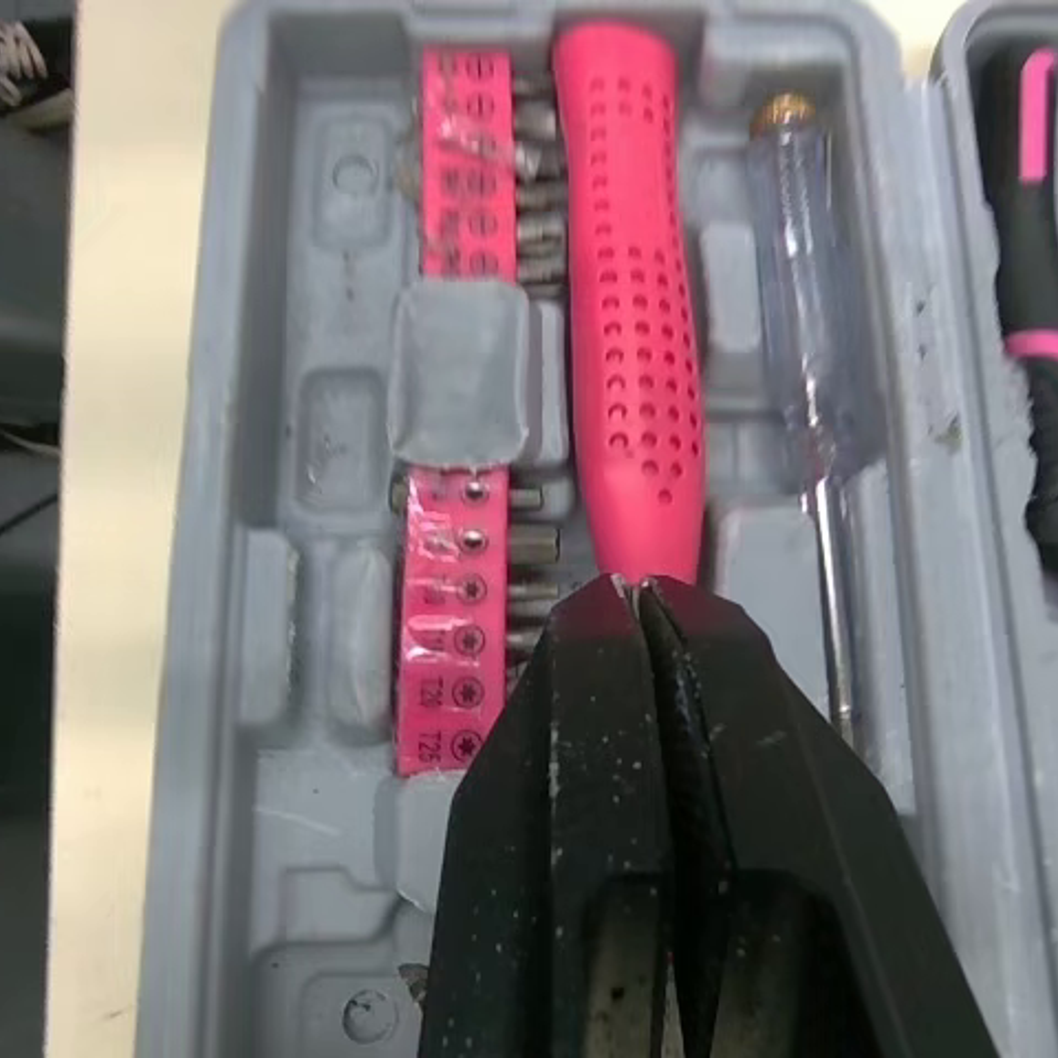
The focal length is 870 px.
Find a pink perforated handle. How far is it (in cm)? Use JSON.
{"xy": [640, 441], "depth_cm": 13.6}
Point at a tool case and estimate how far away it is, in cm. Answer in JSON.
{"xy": [296, 849], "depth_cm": 13.1}
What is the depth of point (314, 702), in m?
0.136
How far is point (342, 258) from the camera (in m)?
0.157
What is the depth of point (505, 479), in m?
0.138
